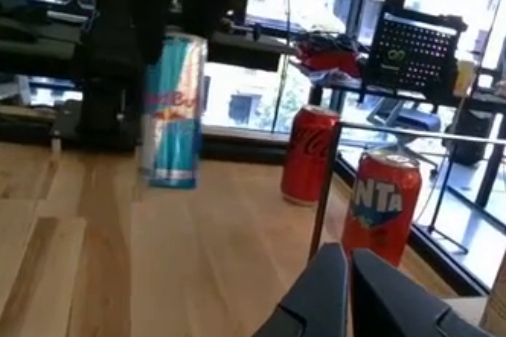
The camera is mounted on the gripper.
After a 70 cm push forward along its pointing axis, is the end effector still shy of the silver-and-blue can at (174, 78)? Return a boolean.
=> False
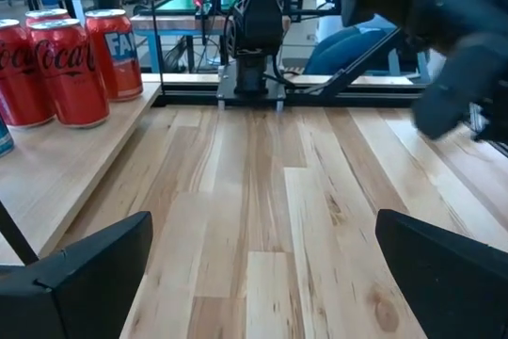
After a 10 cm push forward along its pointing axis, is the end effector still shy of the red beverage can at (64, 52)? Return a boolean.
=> True
